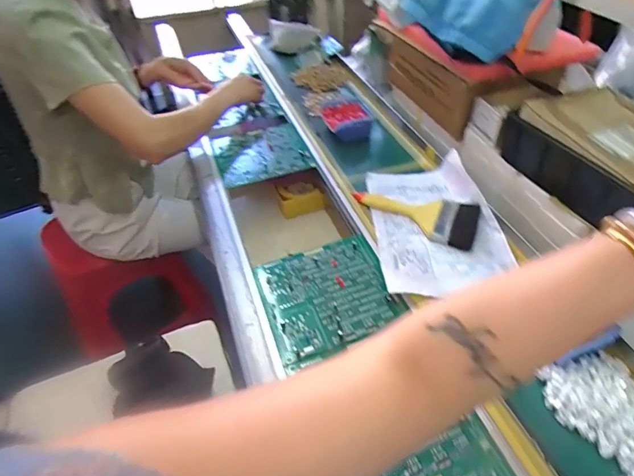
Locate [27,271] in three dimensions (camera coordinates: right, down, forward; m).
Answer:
(-1.134, 0.126, 1.779)

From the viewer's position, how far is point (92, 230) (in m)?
1.060

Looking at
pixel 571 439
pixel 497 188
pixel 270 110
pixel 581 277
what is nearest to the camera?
pixel 581 277

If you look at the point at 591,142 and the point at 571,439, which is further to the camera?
the point at 591,142

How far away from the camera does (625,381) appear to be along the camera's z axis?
492 mm

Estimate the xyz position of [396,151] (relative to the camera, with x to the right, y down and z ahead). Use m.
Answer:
(0.168, -0.184, 0.893)

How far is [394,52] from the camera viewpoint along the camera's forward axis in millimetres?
940

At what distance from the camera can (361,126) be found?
0.883 m

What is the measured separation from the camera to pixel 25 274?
1776mm

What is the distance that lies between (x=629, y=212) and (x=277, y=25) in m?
1.149

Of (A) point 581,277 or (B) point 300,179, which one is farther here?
(B) point 300,179

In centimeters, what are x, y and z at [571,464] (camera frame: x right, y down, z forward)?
(27.0, 23.9, 45.2)

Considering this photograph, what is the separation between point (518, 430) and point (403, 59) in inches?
29.21

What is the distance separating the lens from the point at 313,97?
3.325ft

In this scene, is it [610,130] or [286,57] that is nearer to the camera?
[610,130]

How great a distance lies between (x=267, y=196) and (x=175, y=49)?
1109 millimetres

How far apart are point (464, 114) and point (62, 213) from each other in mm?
928

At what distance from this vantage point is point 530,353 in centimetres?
29.0

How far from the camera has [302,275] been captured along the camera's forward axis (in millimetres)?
672

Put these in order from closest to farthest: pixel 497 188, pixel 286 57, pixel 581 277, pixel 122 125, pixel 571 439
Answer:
pixel 581 277 < pixel 571 439 < pixel 497 188 < pixel 122 125 < pixel 286 57

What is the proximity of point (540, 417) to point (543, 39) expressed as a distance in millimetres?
605

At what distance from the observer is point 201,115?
35.33 inches

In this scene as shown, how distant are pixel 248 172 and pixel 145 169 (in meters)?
0.356
